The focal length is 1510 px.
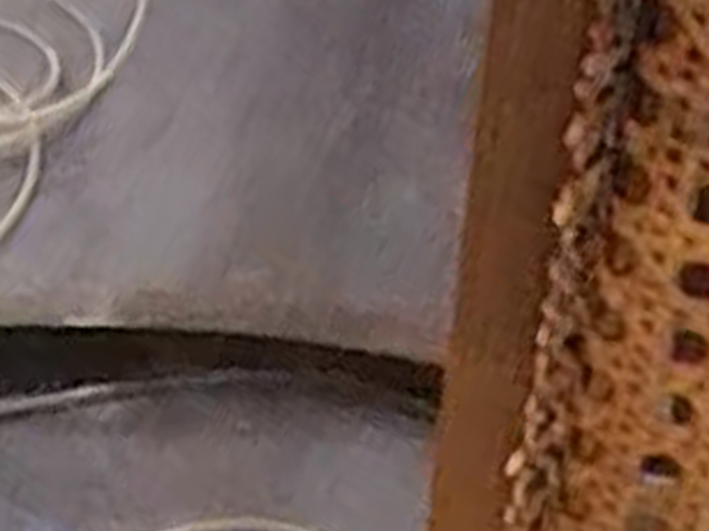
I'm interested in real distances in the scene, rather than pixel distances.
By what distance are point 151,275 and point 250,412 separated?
0.172 meters

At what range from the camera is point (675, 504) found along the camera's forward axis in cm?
26.7

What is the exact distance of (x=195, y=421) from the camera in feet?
4.032

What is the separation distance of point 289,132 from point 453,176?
240 millimetres

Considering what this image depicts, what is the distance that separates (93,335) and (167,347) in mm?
66

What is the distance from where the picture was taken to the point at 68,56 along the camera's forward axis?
159.8cm

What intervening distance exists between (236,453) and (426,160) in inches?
22.81

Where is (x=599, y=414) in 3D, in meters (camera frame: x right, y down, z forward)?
(0.043, 0.026, 0.263)

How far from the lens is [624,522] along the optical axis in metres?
0.273

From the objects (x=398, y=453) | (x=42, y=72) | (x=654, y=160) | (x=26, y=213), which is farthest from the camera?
(x=42, y=72)

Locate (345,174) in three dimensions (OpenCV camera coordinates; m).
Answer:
(-0.011, -0.106, 1.751)

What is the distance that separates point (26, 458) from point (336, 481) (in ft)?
0.844

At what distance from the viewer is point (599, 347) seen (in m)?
0.257

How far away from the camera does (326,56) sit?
1.802 m

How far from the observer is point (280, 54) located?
1.840 meters

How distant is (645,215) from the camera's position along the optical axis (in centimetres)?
24.1

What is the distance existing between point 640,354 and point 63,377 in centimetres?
104.9

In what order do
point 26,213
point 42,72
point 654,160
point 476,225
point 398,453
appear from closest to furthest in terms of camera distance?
point 654,160, point 476,225, point 398,453, point 26,213, point 42,72

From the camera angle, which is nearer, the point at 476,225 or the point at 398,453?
the point at 476,225

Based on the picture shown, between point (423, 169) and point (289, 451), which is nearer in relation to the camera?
point (289, 451)

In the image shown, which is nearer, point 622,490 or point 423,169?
point 622,490

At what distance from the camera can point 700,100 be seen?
227 mm

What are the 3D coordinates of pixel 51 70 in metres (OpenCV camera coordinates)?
(-0.318, -0.206, 1.599)
